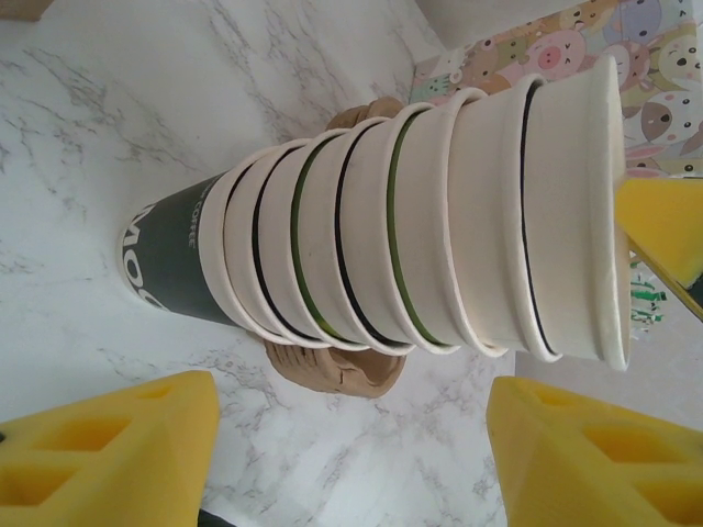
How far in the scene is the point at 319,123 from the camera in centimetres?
37.8

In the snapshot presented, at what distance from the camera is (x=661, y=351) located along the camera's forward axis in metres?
0.75

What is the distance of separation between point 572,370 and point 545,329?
826 mm

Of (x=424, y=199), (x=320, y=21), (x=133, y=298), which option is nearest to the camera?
(x=424, y=199)

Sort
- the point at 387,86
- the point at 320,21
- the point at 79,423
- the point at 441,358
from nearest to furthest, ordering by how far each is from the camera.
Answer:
1. the point at 79,423
2. the point at 320,21
3. the point at 387,86
4. the point at 441,358

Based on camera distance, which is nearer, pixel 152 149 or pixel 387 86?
pixel 152 149

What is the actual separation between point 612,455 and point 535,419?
0.01m

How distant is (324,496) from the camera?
364 mm

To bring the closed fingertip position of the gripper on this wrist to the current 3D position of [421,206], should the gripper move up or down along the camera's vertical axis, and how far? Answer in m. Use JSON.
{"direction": "up", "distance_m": 0.044}

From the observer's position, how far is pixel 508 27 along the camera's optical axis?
0.59 meters

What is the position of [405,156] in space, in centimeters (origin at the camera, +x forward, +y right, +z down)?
(11.8, 1.5, -2.9)

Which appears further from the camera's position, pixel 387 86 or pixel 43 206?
pixel 387 86

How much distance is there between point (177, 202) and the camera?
200mm

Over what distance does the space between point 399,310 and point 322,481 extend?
0.981 ft

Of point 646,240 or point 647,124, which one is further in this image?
point 647,124

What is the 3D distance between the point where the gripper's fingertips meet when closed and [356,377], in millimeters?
176

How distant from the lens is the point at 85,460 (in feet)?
0.19

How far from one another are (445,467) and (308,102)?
472 millimetres

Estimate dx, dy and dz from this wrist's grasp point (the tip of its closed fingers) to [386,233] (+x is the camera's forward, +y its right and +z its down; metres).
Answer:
(0.022, 0.009, -0.037)

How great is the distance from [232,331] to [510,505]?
0.24 meters

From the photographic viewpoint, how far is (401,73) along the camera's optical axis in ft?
1.65

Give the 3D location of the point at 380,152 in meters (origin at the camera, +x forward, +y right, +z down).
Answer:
(0.123, 0.009, -0.031)

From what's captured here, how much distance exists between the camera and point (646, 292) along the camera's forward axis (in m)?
0.58

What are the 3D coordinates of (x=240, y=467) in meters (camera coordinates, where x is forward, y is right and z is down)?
(0.296, -0.076, 0.142)

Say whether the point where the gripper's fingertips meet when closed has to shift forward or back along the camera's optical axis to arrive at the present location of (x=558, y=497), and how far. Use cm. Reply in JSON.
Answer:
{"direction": "back", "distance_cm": 3.0}

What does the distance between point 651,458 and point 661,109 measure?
370 mm

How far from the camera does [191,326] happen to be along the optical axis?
0.887ft
